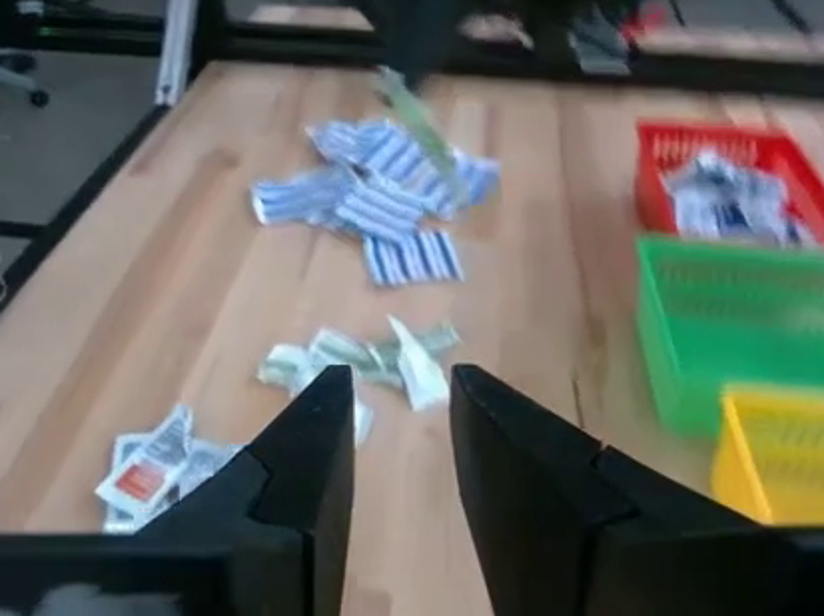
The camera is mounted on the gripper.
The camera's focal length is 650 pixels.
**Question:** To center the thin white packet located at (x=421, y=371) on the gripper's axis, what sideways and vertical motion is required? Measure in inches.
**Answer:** The sideways and vertical offset from the gripper's axis to the thin white packet located at (x=421, y=371) is 1 in right and 5 in down.

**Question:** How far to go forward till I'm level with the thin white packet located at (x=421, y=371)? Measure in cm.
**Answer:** Roughly 24 cm ahead of the tips.

